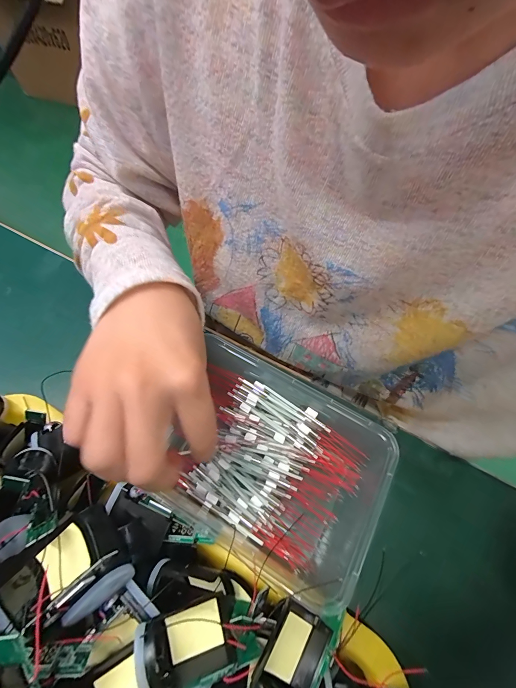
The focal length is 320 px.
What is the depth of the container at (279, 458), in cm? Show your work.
Edge pixels: (161, 495), (352, 594)
Physical size ~ 15.3 cm
Size in pixels = sqrt((352 - 161)**2 + (594 - 495)**2) = 215 px
Distance from the camera = focal length * physical size / size in pixels = 320 * 15.3 / 215 = 22.8 cm
